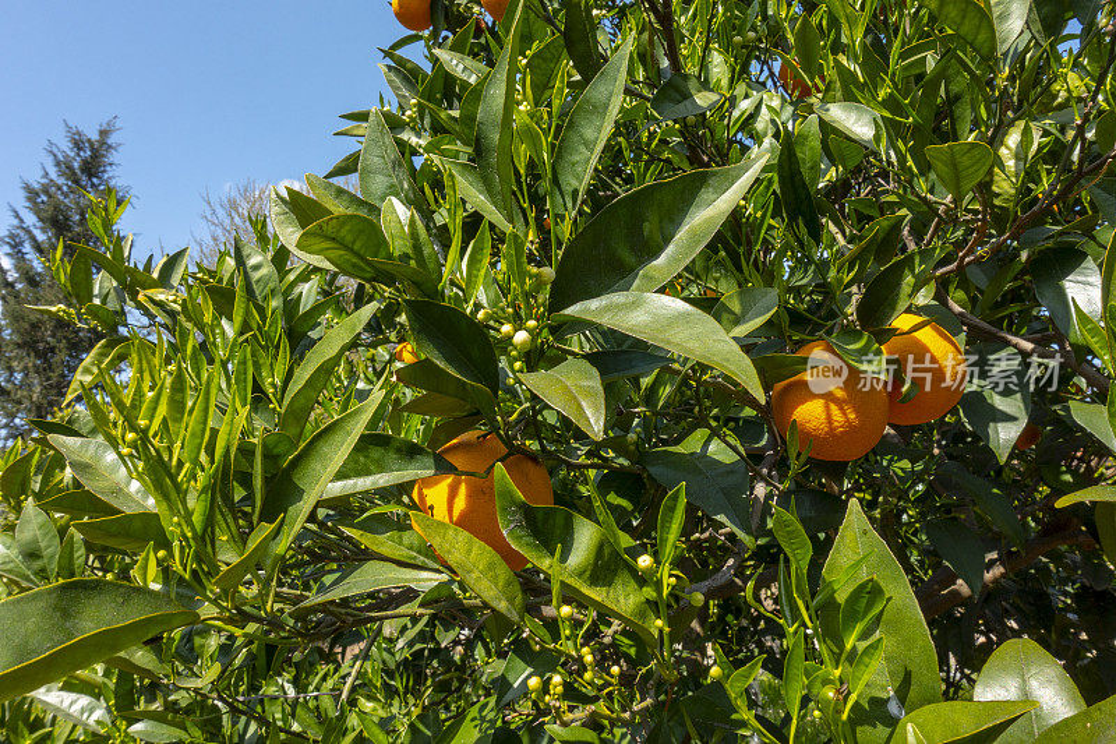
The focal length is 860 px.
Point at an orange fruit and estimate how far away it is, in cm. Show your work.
Pixel: (481, 490)
Opposite edges: (420, 479), (553, 503)
Size in pixels = √((553 − 420)² + (503 − 479)²) = 135 px
Actual size ≈ 7.2 cm
Depth = focal length × actual size / size in pixels = 860 × 7.2 / 135 = 45.9 cm
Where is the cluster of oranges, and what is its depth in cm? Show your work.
Pixel: (866, 401)
Opposite edges: (777, 427), (963, 355)
Size in pixels = √((963 − 777)² + (427 − 355)²) = 199 px
Actual size ≈ 11.4 cm
Depth = focal length × actual size / size in pixels = 860 × 11.4 / 199 = 49.3 cm
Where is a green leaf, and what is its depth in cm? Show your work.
Pixel: (650, 233)
Opposite edges: (550, 295), (767, 158)
Size in pixels = √((767 − 550)² + (295 − 158)²) = 257 px
Actual size ≈ 12.1 cm
Depth = focal length × actual size / size in pixels = 860 × 12.1 / 257 = 40.5 cm
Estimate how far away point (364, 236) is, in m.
0.392
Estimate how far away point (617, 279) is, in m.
0.415
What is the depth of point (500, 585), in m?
0.383
